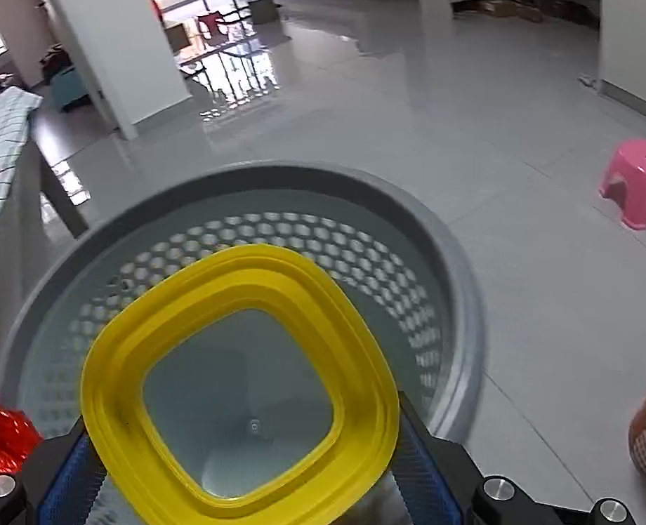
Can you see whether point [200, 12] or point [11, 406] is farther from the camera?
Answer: point [200, 12]
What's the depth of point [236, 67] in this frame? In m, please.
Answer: 2.74m
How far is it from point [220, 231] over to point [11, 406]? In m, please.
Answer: 0.19m
